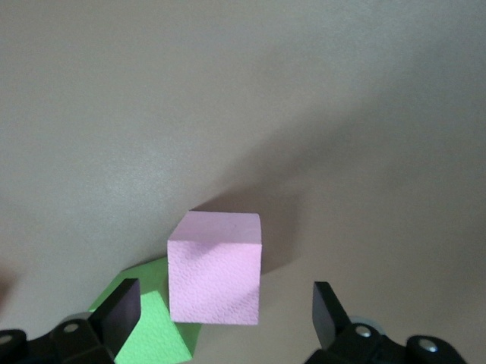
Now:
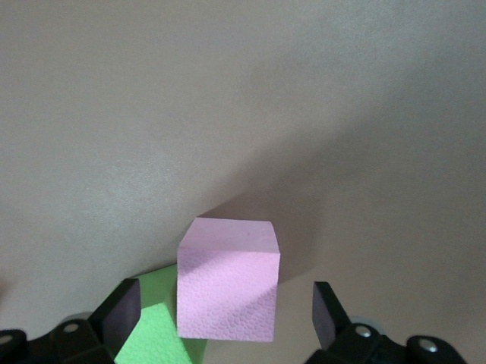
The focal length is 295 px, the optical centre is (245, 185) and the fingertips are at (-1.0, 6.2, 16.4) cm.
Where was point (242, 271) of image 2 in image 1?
[227, 261]
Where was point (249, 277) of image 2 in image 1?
[234, 266]
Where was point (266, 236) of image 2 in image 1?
[252, 228]
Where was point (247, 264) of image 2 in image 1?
[232, 254]
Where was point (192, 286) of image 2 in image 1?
[182, 275]
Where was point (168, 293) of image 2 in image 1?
[161, 282]
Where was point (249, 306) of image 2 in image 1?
[235, 293]
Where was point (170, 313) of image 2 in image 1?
[163, 300]
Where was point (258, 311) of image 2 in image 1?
[243, 297]
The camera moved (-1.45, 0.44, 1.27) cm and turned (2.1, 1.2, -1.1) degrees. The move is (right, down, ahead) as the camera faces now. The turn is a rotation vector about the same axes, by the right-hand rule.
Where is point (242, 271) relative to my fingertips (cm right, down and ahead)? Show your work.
Same point in image 1: (227, 261)
Lens distortion: small
Without the rotation = (227, 261) rotated by (-2.1, -1.2, 1.1) degrees = (219, 272)
Shift in x = 219 - 242 = -23 px
Pixels from centre = 219 - 245 = -26 px
Depth = (focal length * move right - pixels from centre * move ahead) / shift = (295 * (-1.45) - (-26) * 1.27) / (-23) = (-427.75 - (-33.02)) / (-23) = -394.73 / (-23) = 17.2 cm
Right of the camera = (x - centre x) * depth / focal length = (242 - 245) * 17.2 / 295 = -0.2 cm
Down from the camera = (y - centre y) * depth / focal length = (271 - 185) * 17.2 / 295 = 5.0 cm
Offset = (right, down, depth) - fingertips = (-0.2, 5.0, 17.2) - (-1.0, 6.2, 16.4) = (0.8, -1.2, 0.8) cm
Between the fingers? maybe
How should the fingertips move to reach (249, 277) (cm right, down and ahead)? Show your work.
Same point in image 1: (234, 266)
Lens distortion: small
Without the rotation = (234, 266) rotated by (-2.1, -1.2, 1.1) degrees = (226, 278)
Shift in x = 226 - 249 = -23 px
Pixels from centre = 226 - 245 = -19 px
Depth = (focal length * move right - pixels from centre * move ahead) / shift = (295 * (-1.45) - (-19) * 1.27) / (-23) = (-427.75 - (-24.13)) / (-23) = -403.62 / (-23) = 17.5 cm
Right of the camera = (x - centre x) * depth / focal length = (249 - 245) * 17.5 / 295 = 0.2 cm
Down from the camera = (y - centre y) * depth / focal length = (277 - 185) * 17.5 / 295 = 5.5 cm
Offset = (right, down, depth) - fingertips = (0.2, 5.5, 17.5) - (-1.0, 6.2, 16.4) = (1.2, -0.7, 1.1) cm
Between the fingers? maybe
